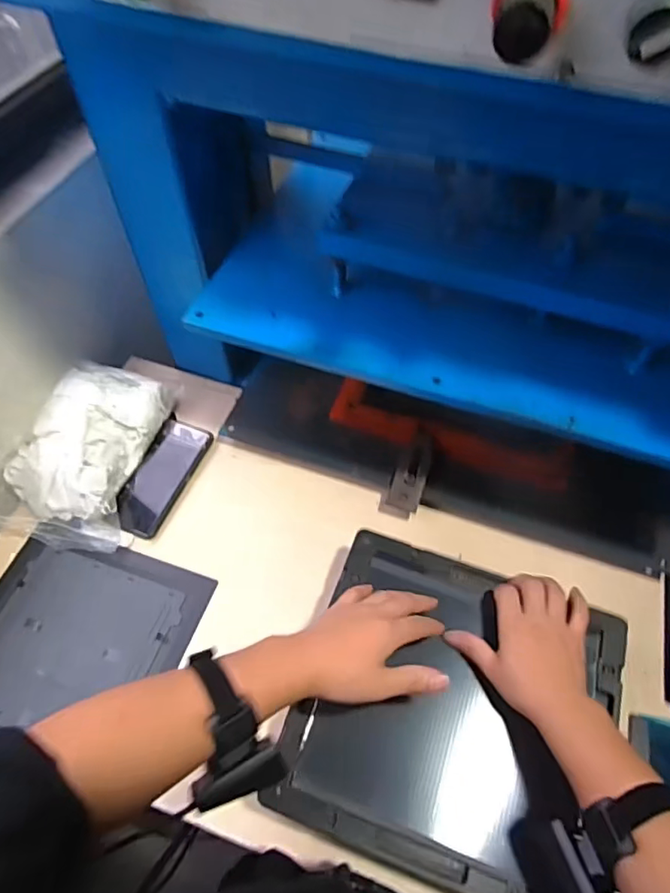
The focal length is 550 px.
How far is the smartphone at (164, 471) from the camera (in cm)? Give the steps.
Edges: (192, 426), (126, 532)
Real span across the line of sight ~ 16.0 cm
Span in pixels = sqrt((192 - 126)**2 + (532 - 426)**2) = 125 px
Depth = focal length * real span / span in pixels = 550 * 16.0 / 125 = 70.4 cm
